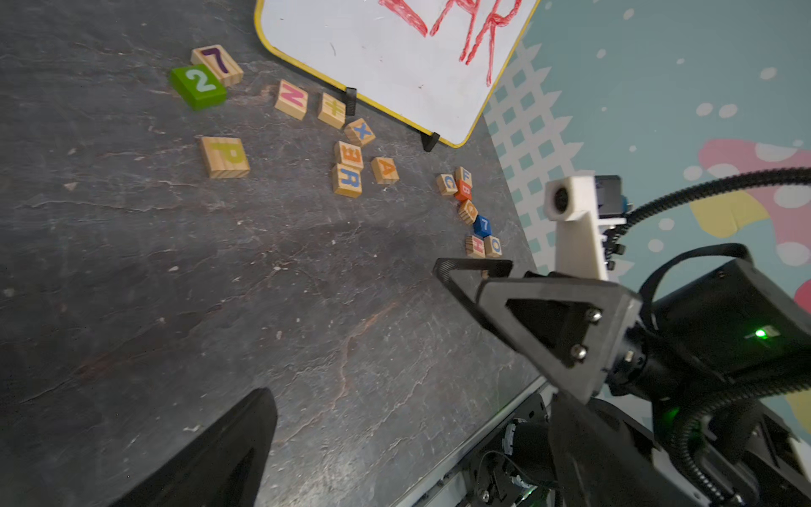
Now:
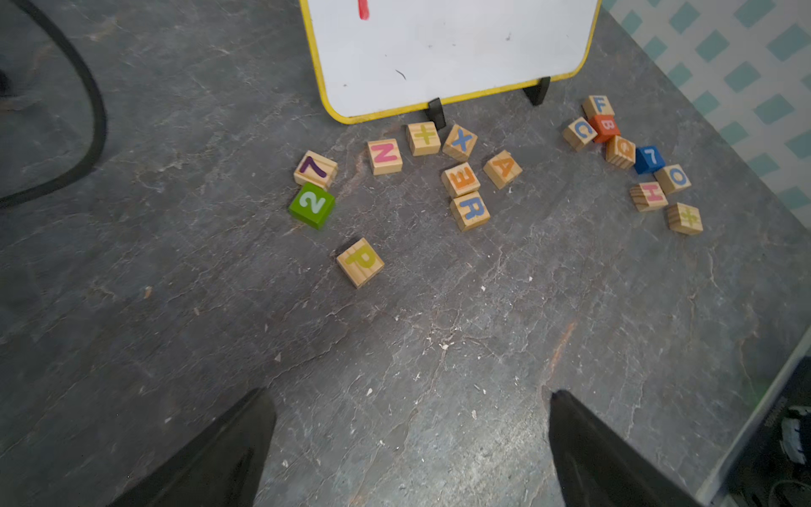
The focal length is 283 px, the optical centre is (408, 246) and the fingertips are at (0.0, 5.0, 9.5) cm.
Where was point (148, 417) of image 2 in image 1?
out of view
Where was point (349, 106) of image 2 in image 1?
[278, 38]
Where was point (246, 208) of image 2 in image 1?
[116, 43]
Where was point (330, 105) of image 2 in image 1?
[260, 24]
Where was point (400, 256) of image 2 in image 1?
[268, 178]
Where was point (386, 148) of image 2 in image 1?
[296, 93]
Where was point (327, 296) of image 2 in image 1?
[171, 165]
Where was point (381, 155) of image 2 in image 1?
[288, 94]
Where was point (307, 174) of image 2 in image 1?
[207, 58]
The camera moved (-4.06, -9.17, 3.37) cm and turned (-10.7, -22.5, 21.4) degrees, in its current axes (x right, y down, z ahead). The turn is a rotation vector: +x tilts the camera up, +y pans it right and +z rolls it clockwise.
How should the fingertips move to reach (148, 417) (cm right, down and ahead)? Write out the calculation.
Match in image 1: out of view, so can't triangulate
Depth by eye ~ 19.6 cm
Right of the camera ~ -18.1 cm
Down from the camera ~ 11.1 cm
From the fingertips = (right, down, depth) - fingertips = (-18.1, 11.1, 19.6) - (0.0, 5.0, 9.5) = (-18.1, 6.1, 10.1) cm
Would closing now pinch that exact spot? no
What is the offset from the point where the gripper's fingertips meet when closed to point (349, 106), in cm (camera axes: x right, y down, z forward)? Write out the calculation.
Match in image 1: (278, 38)
Lens distortion: small, but non-square pixels can throw off triangulation
Depth by eye ~ 26.8 cm
Right of the camera ~ -5.6 cm
Down from the camera ~ -12.4 cm
From the fingertips = (right, down, depth) - fingertips = (-5.6, -12.4, 26.8) - (0.0, 5.0, 9.5) = (-5.6, -17.4, 17.3) cm
Would closing now pinch that exact spot? no
